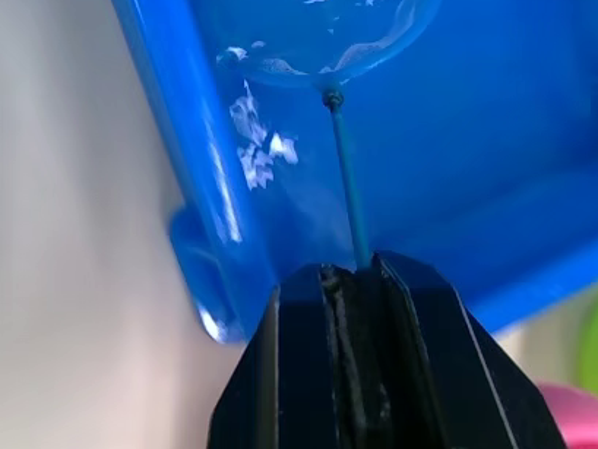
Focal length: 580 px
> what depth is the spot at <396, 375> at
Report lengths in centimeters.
approx. 6.5 cm
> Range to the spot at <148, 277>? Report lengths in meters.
approx. 0.175 m
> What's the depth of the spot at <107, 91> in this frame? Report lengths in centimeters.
approx. 16.9 cm
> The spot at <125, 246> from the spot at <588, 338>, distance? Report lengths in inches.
approx. 7.7 in
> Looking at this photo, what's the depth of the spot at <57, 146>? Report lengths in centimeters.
approx. 16.4 cm
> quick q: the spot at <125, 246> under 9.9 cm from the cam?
no
